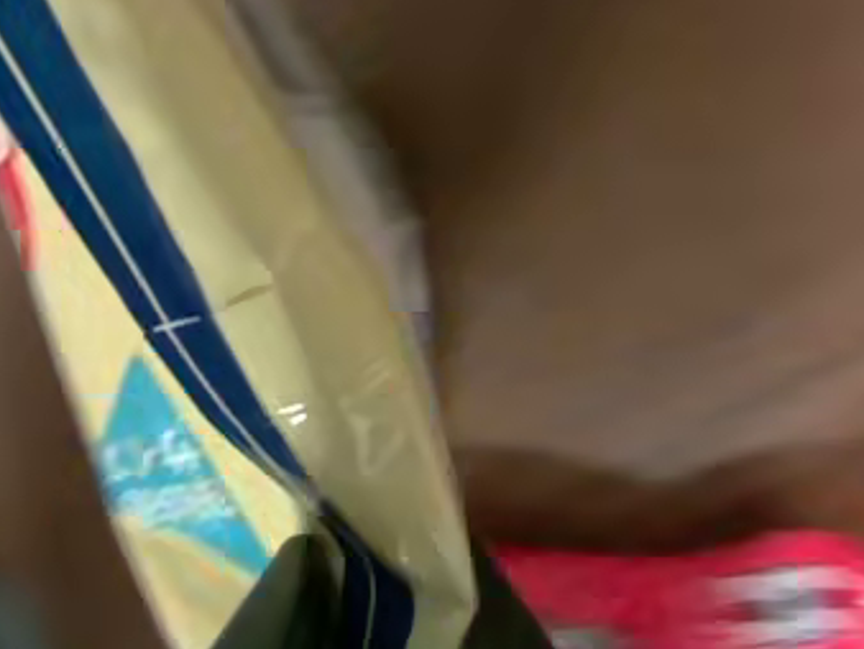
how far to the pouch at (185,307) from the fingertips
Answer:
4 cm
